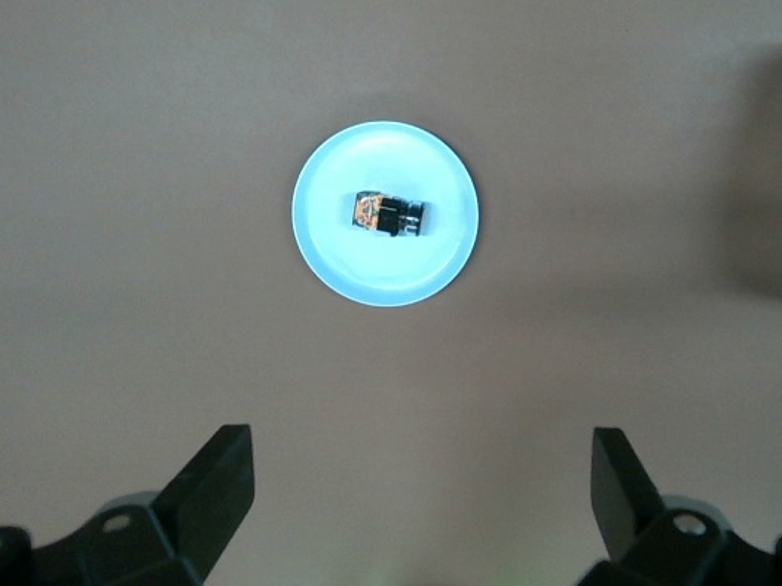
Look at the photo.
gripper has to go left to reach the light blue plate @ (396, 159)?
yes
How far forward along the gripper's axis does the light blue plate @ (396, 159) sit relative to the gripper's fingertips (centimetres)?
Looks like 42.4 cm.
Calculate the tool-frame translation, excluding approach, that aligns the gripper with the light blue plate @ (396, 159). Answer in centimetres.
Shift 5.3 cm to the left and 10.7 cm up.
